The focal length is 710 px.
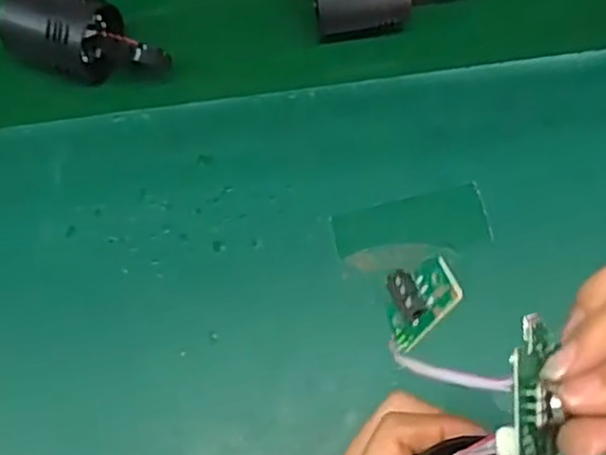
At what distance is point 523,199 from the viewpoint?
462 mm

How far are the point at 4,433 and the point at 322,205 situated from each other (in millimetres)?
242

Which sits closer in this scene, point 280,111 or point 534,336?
point 534,336

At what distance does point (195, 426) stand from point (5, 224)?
0.192 metres

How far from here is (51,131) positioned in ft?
1.677

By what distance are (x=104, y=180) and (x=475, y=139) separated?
0.258 m

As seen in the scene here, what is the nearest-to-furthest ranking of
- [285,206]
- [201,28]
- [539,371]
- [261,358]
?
[539,371] < [261,358] < [285,206] < [201,28]

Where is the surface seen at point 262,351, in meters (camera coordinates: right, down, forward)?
(-0.025, 0.077, 0.436)

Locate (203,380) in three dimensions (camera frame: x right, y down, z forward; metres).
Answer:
(-0.061, 0.094, 0.432)

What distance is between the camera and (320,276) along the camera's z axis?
0.452 m

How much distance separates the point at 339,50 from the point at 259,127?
67.7 centimetres

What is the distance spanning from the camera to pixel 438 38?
39.29 inches

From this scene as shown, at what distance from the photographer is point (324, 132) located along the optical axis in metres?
0.492

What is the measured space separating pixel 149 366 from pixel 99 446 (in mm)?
55

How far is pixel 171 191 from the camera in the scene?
48.9cm

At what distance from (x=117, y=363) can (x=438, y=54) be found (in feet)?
2.411

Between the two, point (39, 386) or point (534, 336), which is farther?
point (39, 386)

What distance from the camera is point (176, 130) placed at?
1.657 ft

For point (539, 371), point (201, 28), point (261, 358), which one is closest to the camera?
point (539, 371)

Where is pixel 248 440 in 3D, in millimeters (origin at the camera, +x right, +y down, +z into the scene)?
(-32, 126, 415)

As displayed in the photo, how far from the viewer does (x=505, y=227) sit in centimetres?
45.7

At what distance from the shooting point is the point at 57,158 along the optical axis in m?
0.503

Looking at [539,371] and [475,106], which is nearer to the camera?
[539,371]
